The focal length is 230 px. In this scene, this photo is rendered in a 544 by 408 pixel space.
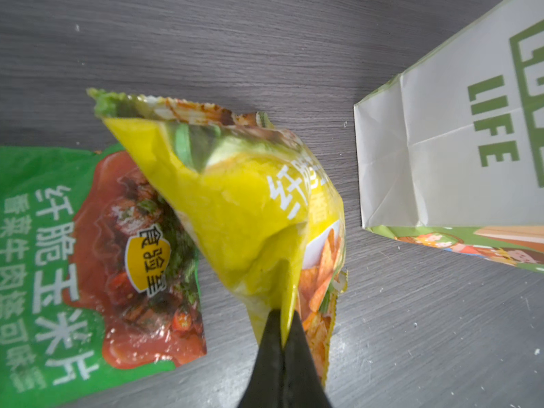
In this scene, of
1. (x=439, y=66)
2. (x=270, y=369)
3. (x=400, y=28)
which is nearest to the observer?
(x=270, y=369)

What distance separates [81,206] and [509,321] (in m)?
0.435

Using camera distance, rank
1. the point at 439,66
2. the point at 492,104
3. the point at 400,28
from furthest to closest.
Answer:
1. the point at 400,28
2. the point at 439,66
3. the point at 492,104

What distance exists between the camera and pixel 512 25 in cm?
9.9

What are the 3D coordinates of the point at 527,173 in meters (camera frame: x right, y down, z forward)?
(0.121, -0.013, 0.102)

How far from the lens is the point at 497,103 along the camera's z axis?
107 millimetres

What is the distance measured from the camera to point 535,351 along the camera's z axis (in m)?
0.286

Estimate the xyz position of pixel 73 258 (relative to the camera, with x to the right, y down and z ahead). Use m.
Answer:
(-0.090, 0.023, 0.109)

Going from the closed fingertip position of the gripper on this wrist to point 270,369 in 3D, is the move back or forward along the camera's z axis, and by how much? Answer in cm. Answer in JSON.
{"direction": "back", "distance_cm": 3.1}

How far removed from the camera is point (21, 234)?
0.347 ft

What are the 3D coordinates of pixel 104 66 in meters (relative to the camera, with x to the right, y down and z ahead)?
(-0.106, -0.082, 0.146)

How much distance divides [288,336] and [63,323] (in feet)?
0.329

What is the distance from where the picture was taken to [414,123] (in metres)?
0.148

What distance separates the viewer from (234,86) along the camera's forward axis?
0.570 ft

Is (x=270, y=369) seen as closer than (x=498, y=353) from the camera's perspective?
Yes

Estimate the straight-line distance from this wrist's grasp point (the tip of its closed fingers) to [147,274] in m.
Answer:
0.071

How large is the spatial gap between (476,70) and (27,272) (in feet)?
0.763

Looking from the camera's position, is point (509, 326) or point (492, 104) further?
point (509, 326)

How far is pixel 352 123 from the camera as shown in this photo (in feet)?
0.691

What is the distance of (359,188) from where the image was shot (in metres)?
0.205

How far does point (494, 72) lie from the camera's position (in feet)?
0.350

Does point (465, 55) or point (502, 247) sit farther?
point (502, 247)

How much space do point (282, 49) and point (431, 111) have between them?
127 mm

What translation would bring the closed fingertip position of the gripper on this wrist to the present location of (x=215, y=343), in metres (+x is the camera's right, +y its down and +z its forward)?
(-0.041, 0.040, 0.062)

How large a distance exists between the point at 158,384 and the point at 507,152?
0.228 m

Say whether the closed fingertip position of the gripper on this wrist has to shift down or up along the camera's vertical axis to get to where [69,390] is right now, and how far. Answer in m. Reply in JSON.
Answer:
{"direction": "down", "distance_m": 0.033}

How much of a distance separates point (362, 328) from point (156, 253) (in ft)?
0.577
